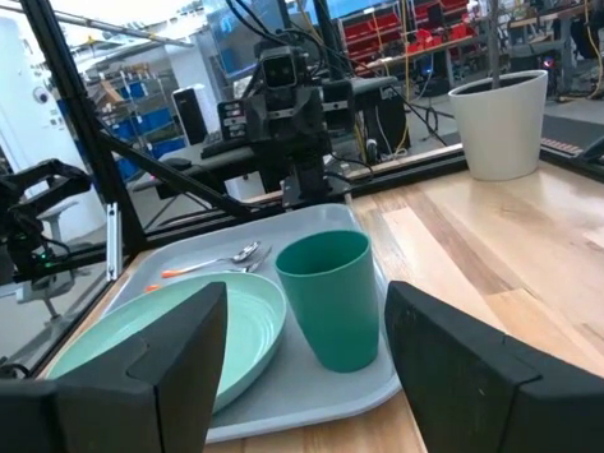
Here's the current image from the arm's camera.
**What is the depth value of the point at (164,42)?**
4.46 m

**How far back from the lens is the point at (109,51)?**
4.30 m

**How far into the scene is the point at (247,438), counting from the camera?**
0.30 m

